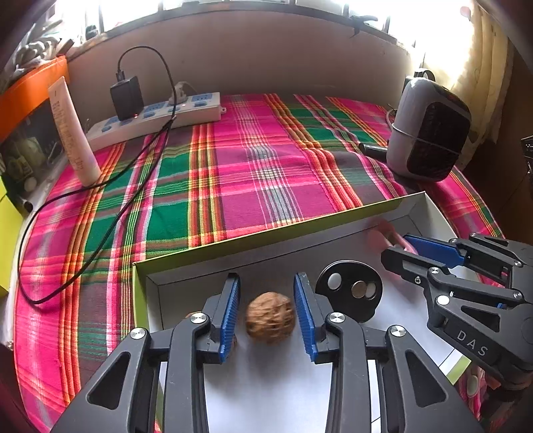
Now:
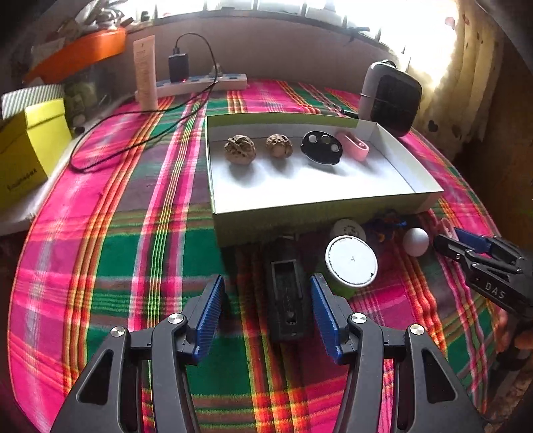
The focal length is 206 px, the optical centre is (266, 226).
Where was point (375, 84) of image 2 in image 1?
[418, 117]
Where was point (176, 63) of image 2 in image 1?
[121, 94]
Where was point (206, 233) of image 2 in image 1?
out of view
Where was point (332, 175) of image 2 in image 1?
hidden
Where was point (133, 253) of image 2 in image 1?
out of view
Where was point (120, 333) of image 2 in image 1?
on the gripper
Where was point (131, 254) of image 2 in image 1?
out of view
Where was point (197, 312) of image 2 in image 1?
on the gripper
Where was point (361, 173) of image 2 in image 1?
[401, 311]
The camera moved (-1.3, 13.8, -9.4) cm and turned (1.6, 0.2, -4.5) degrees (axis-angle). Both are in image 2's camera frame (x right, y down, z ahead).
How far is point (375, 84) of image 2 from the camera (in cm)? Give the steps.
In image 1: (418, 117)
Lens distortion: too large to triangulate
Estimated depth: about 24.5 cm
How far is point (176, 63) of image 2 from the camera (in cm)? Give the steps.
In image 1: (121, 94)
Lens distortion: too large to triangulate
Estimated depth: about 30.6 cm
